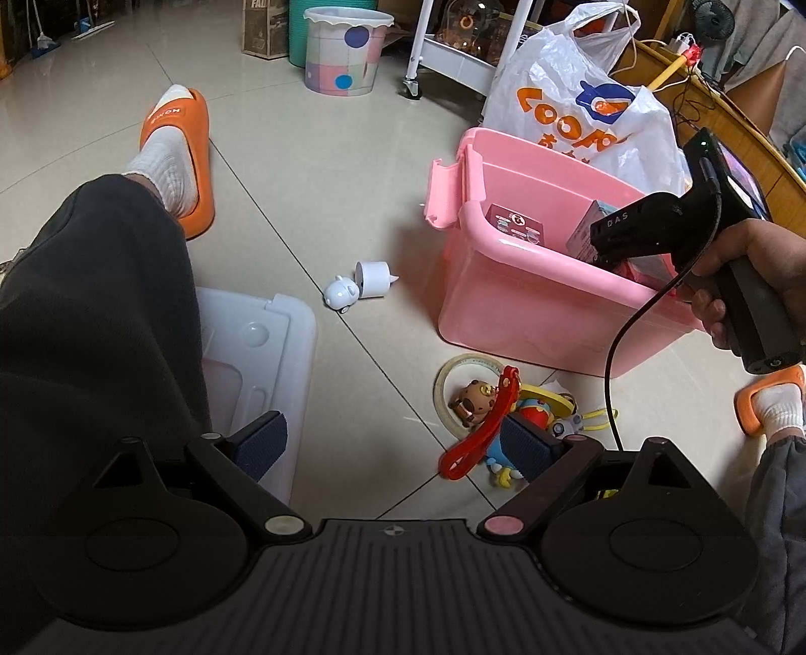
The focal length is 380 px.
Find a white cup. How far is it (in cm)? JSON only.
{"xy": [374, 278], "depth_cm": 36.1}
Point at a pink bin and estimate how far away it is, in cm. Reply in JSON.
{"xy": [529, 308], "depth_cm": 29.5}
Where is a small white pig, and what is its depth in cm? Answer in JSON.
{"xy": [341, 293], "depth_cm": 35.6}
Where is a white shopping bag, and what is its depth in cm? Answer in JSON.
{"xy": [585, 116], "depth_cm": 40.0}
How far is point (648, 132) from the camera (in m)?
0.391
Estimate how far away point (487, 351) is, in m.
0.368
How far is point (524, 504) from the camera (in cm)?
6.6
